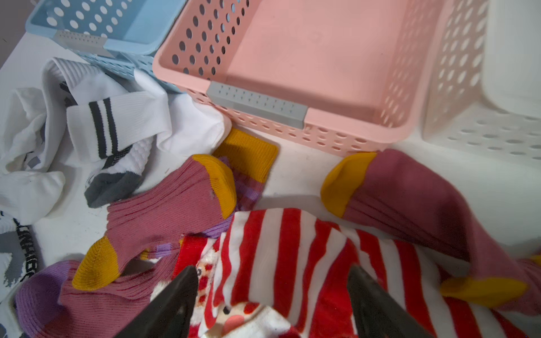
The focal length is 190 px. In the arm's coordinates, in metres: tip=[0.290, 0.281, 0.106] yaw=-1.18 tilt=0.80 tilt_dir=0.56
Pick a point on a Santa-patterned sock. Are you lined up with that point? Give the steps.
Santa-patterned sock: pixel (278, 240)
Spot straight below the gripper: (280, 265)
Gap right in the picture ~ -0.002 m
Gap up in the picture ~ 0.015 m
Picture right, in the arm's axes = (cos(yaw), sin(yaw)) = (cos(-1.18), sin(-1.18)) = (0.381, -0.925)
Picture up, in the arm's axes = (-sin(yaw), cos(yaw)) = (0.925, 0.381)
Move = gap right * picture right + gap up * picture up = -0.002 * (0.381, -0.925) + 0.015 * (0.925, 0.381) = (0.013, 0.008) m
Target = tip + move = (0.290, 0.281) + (0.013, 0.008) = (0.303, 0.289) m
Distance to move = sqrt(0.013**2 + 0.008**2) = 0.015 m
Lined up (within 0.02 m)? 0.015 < 0.02, so yes
